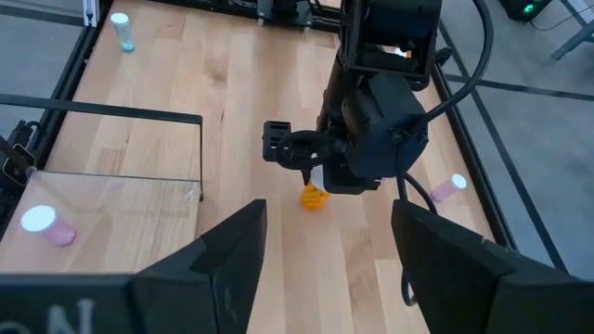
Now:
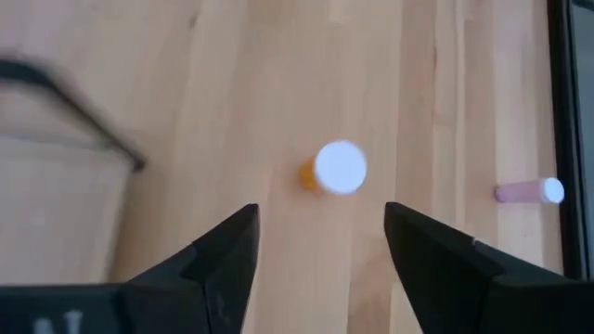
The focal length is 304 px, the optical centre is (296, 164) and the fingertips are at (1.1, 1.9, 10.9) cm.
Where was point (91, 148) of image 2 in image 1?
[178, 183]
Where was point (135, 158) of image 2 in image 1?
[201, 190]
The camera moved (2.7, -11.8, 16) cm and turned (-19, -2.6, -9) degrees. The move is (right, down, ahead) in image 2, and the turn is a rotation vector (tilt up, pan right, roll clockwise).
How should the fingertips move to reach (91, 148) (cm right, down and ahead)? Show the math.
Same point in image 1: (178, 183)
Lens distortion: small
Corrected for the turn = (178, 183) rotated by (19, 2.6, 9) degrees = (195, 62)
Shift in x = 195 - 91 = 104 px
Pixels from centre = 195 - 296 = -101 px
Depth = (focal length * move right - pixels from centre * move ahead) / shift = (304 * 2.7 - (-101) * 16) / 104 = (820.8 - (-1616)) / 104 = 2436.8 / 104 = 23.4 cm
Right of the camera ≈ -16.0 cm
Down from the camera ≈ -1.3 cm
Offset = (right, down, depth) - fingertips = (-16.0, -1.3, 23.4) - (1.1, 1.9, 10.9) = (-17.1, -3.2, 12.5) cm
Between the fingers? no
